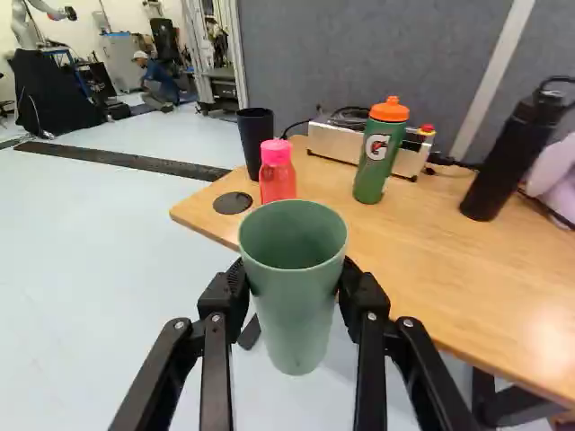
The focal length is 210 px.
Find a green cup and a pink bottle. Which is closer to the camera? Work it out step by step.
Green cup: at (295, 314), depth ≈ 14.9 cm
Pink bottle: at (278, 175), depth ≈ 34.9 cm
Compare the depths: 14.9 < 34.9
Answer: green cup
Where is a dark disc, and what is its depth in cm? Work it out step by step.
Position in the image: (233, 203)
Edge pixels: (213, 207), (251, 199)
Span in pixels = sqrt((251 - 213)^2 + (207 - 199)^2) = 39 px
True span ≈ 8.7 cm
Depth = focal length * true span / span in pixels = 210 * 8.7 / 39 = 46.8 cm
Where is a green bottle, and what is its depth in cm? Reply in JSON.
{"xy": [378, 156], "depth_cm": 42.5}
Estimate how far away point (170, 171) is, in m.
2.013
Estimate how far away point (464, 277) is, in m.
0.348
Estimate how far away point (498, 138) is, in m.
0.383
